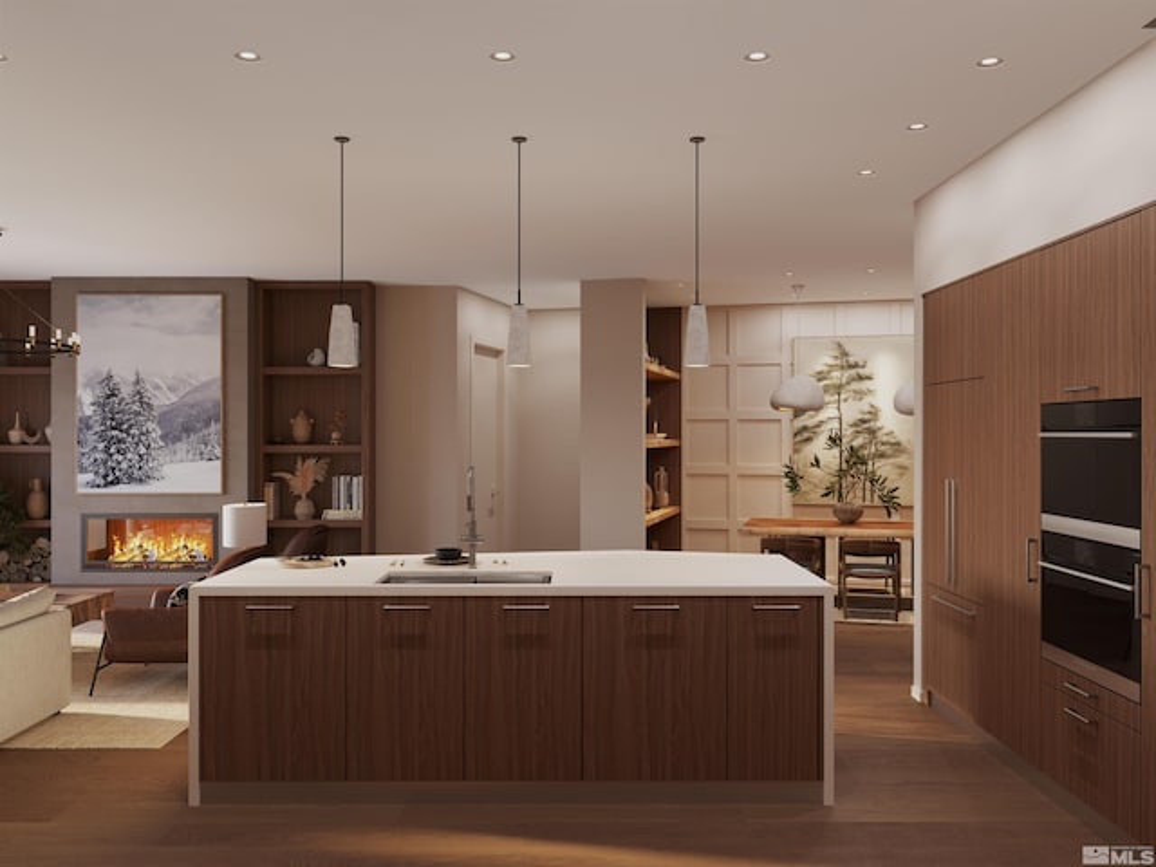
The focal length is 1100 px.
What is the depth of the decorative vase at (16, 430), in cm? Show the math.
Edge pixels: (16, 411), (16, 445)
Actual size ≈ 28.3 cm
Apparent size = 445 - 411 = 34 px
Depth = focal length · actual size / apparent size = 1100 · 28.3 / 34 = 915.6 cm
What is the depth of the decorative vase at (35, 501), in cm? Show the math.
Edge pixels: (37, 477), (37, 520)
Actual size ≈ 35.6 cm
Apparent size = 520 - 477 = 43 px
Depth = focal length · actual size / apparent size = 1100 · 35.6 / 43 = 910.7 cm
